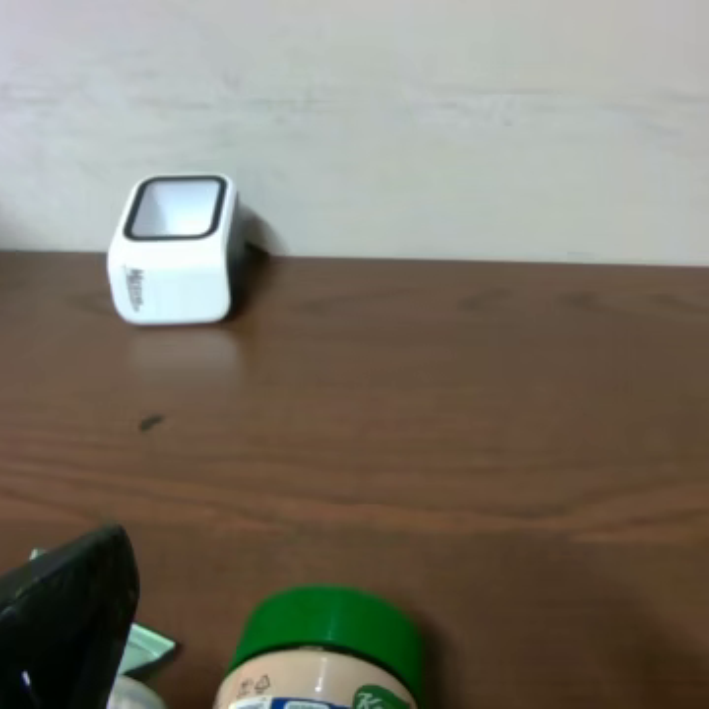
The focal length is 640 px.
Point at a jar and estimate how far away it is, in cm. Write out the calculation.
Location: (327, 656)
Edge pixels: (239, 647), (420, 647)
Size in pixels = 420 - 239 = 181 px
True size ≈ 5.9 cm
Distance from the camera = focal length · true size / size in pixels = 640 · 5.9 / 181 = 20.9 cm
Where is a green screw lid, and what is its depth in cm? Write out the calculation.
Location: (327, 617)
Edge pixels: (247, 622), (422, 649)
Size in pixels = √((422 - 247)² + (649 - 622)²) = 177 px
True size ≈ 6.0 cm
Distance from the camera = focal length · true size / size in pixels = 640 · 6.0 / 177 = 21.7 cm
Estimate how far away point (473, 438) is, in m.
0.39
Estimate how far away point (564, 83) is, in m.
0.54
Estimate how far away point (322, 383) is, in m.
0.44
